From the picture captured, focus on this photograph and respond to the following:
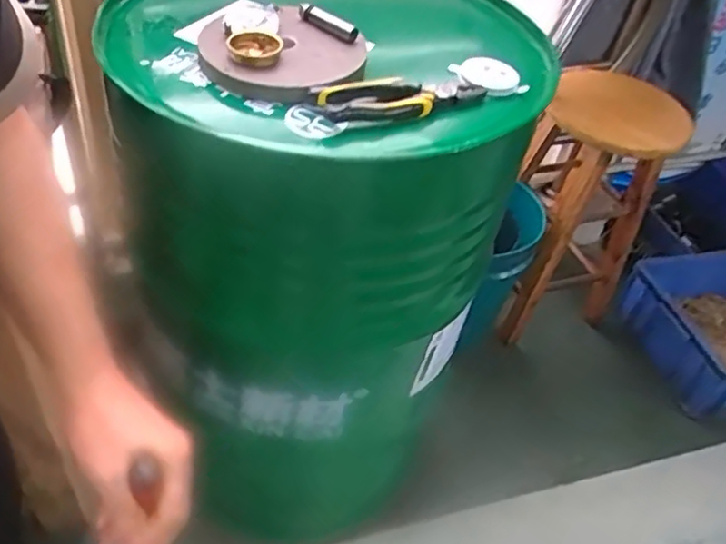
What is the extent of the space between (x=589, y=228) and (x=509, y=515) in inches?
33.12

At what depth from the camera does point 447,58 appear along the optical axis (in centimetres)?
110.2

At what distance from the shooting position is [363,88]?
2.305 ft

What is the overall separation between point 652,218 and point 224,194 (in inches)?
57.75

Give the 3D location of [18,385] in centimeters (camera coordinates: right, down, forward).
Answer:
(-47.1, 15.6, 84.6)

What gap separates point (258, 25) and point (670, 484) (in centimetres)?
119.3

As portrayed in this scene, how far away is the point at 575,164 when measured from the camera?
1.53m

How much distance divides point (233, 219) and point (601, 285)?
112.3 centimetres

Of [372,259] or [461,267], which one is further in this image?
[461,267]

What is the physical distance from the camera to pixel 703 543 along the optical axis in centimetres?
130.4

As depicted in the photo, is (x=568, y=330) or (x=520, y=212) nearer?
(x=520, y=212)

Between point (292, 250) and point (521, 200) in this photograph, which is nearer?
point (292, 250)

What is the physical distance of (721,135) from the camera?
1.98 m

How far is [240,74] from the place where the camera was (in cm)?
69.9

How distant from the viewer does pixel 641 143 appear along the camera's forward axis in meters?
1.31

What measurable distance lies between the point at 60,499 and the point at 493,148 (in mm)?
987

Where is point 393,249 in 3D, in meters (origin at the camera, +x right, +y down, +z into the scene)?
(0.035, -0.028, 0.777)

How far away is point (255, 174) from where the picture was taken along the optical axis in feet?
2.38

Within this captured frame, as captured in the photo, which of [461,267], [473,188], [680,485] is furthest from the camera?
[680,485]

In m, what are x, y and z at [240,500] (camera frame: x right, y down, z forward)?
(-0.230, 0.423, 1.202)

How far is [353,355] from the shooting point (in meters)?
0.84

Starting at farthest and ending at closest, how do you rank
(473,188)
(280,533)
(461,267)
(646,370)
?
(646,370) → (280,533) → (461,267) → (473,188)

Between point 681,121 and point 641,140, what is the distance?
0.10 m
